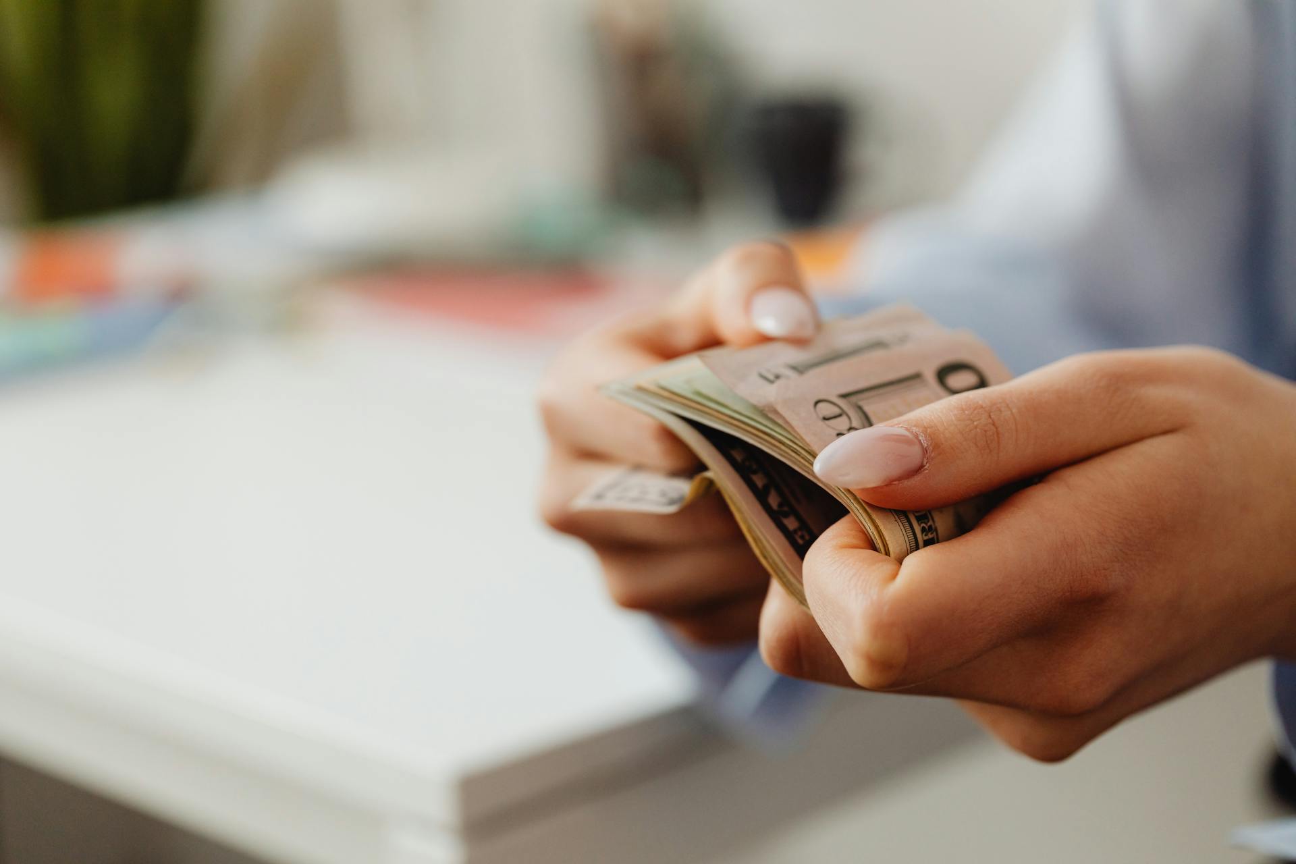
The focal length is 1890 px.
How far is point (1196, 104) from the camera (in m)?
0.86
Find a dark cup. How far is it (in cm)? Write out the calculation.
Pixel: (800, 153)
Endpoints: (794, 97), (808, 223)
Size in pixels = √((808 - 794)² + (223 - 97)²) = 127 px
True size ≈ 9.0 cm
Distance = focal length · true size / size in pixels = 1890 · 9.0 / 127 = 133.9 cm
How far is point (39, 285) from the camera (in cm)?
124.3
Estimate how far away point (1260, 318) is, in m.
0.86
